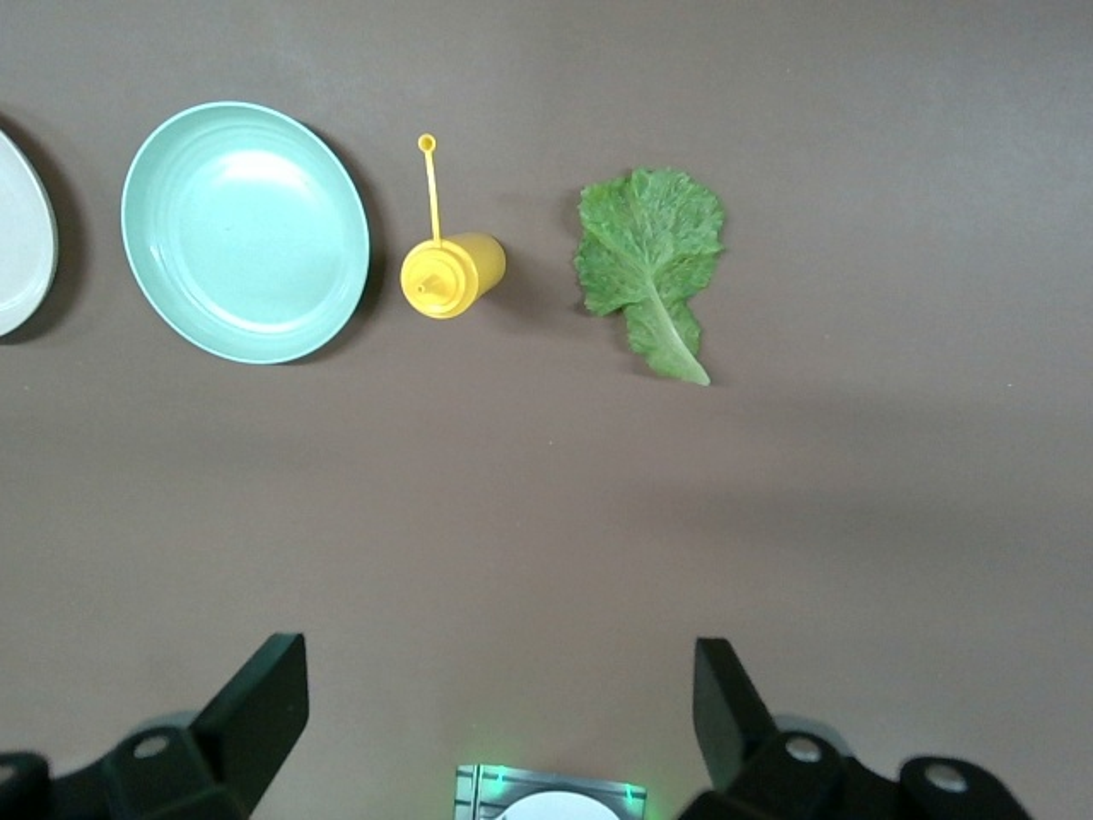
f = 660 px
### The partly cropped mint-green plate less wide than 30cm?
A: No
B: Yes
B

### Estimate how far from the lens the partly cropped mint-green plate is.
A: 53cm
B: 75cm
A

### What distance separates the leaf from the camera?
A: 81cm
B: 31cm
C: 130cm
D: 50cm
D

